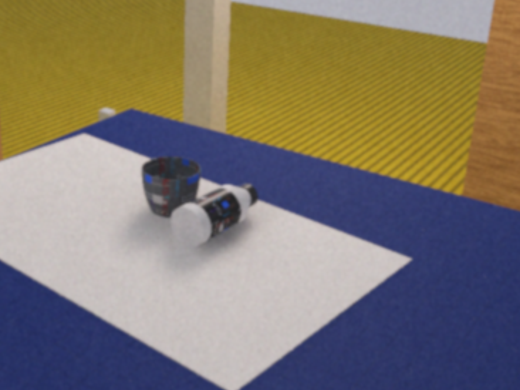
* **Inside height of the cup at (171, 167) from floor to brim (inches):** 2.2 inches
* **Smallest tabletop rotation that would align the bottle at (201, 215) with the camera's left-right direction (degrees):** 54 degrees
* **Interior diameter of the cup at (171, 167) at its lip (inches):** 2.9 inches
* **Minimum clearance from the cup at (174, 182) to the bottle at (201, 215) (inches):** 0.8 inches
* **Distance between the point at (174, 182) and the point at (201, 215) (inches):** 3.1 inches
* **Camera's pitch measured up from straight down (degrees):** 65 degrees
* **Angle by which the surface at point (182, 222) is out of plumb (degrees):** 0 degrees
